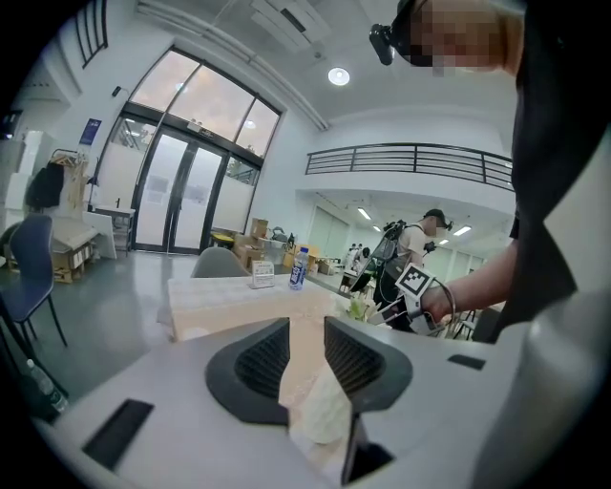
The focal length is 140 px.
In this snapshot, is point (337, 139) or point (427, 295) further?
point (337, 139)

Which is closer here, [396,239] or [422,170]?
[396,239]

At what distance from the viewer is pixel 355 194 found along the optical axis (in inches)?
140.43

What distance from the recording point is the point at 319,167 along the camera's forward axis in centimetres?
404.2

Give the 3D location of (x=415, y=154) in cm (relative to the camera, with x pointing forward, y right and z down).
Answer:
(243.1, 239.5, -202.0)

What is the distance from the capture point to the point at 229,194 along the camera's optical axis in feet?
10.54

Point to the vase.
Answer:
(323, 411)

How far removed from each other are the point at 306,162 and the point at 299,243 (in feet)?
9.01

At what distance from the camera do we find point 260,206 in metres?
3.65

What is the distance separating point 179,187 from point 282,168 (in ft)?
8.66

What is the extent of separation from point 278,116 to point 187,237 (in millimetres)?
4280

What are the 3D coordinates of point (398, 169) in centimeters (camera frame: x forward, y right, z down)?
(271.0, 204.5, -170.6)

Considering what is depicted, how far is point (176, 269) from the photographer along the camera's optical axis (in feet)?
6.42

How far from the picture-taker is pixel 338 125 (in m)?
3.82

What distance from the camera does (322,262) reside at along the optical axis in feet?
18.25

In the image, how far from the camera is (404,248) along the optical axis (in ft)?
3.83

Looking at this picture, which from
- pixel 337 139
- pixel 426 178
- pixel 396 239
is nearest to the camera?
pixel 396 239

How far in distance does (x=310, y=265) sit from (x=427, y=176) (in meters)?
4.05
